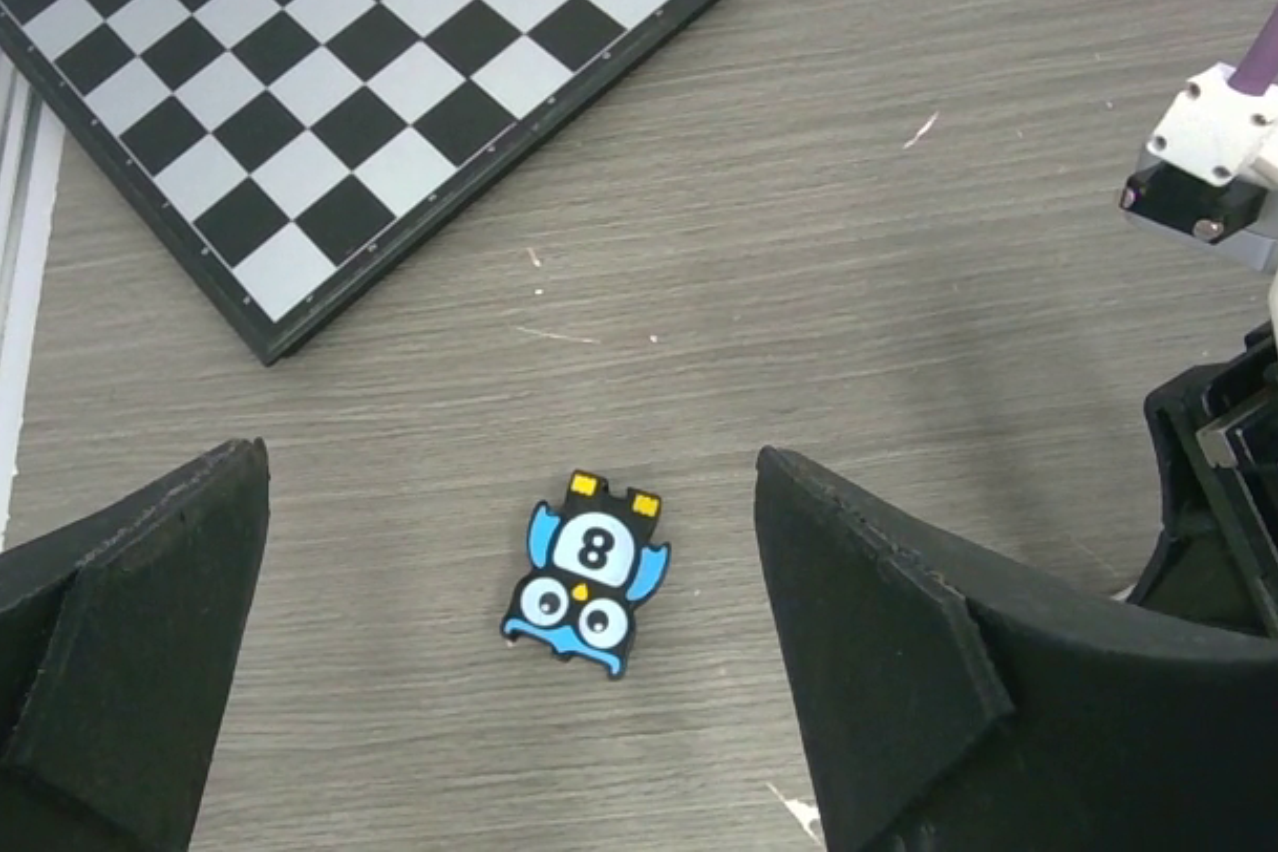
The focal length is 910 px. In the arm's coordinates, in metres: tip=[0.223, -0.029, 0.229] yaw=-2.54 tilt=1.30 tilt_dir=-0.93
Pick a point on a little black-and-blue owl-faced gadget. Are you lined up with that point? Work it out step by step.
Little black-and-blue owl-faced gadget: at (594, 573)
Spot straight below the gripper: (583, 627)
Gap right in the picture ≈ 0.004 m
Gap up in the picture ≈ 0.019 m
Picture right, in the arm's axes = (cos(yaw), sin(yaw)) = (cos(-2.54), sin(-2.54)) = (-0.824, -0.566)
Picture up, in the arm's axes = (-sin(yaw), cos(yaw)) = (0.566, -0.824)
Move = gap right * picture right + gap up * picture up = 0.004 * (-0.824, -0.566) + 0.019 * (0.566, -0.824) = (0.007, -0.018) m
Goal = tip + move = (0.223, -0.029) + (0.007, -0.018) = (0.230, -0.047) m
Length of the move = sqrt(0.007^2 + (-0.018)^2) = 0.019 m
Lined up (within 0.02 m)? 0.019 < 0.02, so yes
